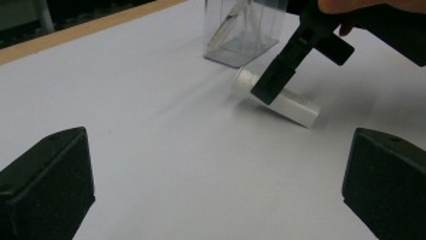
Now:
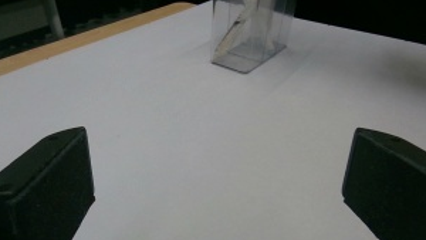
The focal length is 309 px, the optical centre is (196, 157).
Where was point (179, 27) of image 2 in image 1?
[171, 22]
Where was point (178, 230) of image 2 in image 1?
[170, 227]
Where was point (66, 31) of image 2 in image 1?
[56, 26]
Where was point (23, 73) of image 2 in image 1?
[11, 67]
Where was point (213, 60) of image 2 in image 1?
[205, 55]
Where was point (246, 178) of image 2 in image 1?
[239, 173]
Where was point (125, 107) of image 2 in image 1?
[116, 102]
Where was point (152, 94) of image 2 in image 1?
[144, 89]
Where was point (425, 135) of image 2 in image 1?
[416, 131]
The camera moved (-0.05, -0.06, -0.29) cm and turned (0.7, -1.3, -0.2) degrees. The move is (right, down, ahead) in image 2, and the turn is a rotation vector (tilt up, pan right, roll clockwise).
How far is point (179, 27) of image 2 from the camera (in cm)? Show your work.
Match in image 1: (171, 22)
Lens distortion: small
With the camera's turn undone = (171, 22) rotated by (-0.7, 1.3, 0.2) degrees = (179, 27)
Shift in x = 179 - 179 = 0 px, too small to triangulate
Estimated depth ≈ 54.3 cm
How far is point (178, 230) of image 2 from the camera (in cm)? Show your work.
Match in image 1: (170, 227)
Lens distortion: small
With the camera's turn undone = (170, 227) rotated by (-0.7, 1.3, 0.2) degrees = (177, 231)
Shift in x = 177 - 178 = -1 px, too small to triangulate
Estimated depth ≈ 22.0 cm
